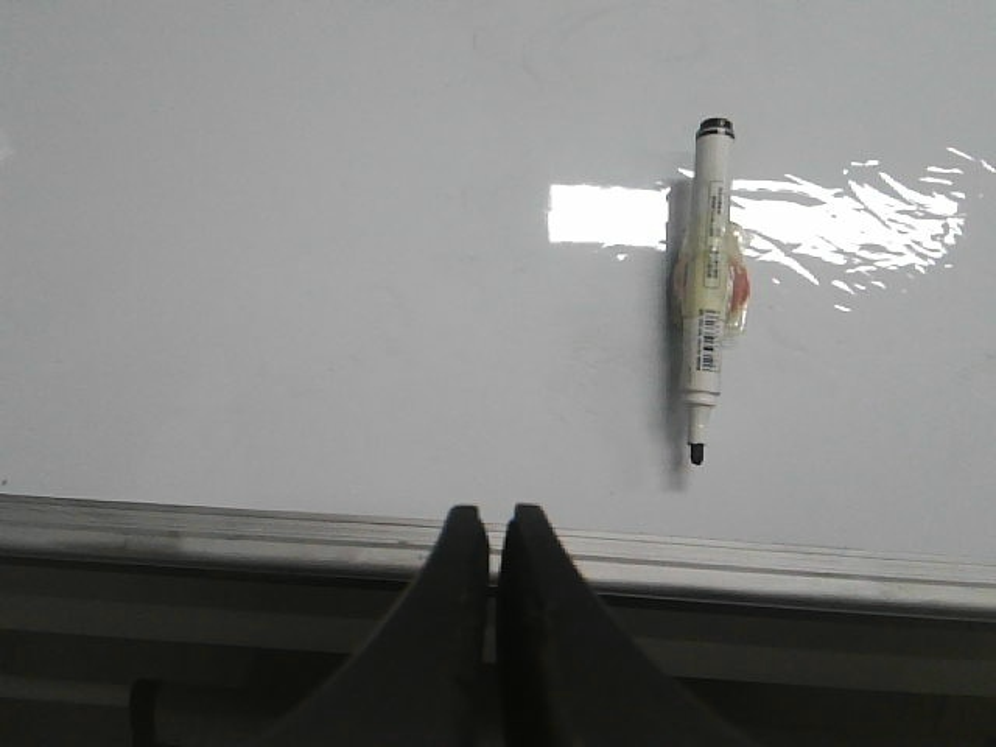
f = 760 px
- claw tip to the marker seen at (710, 248) distance: 21 cm
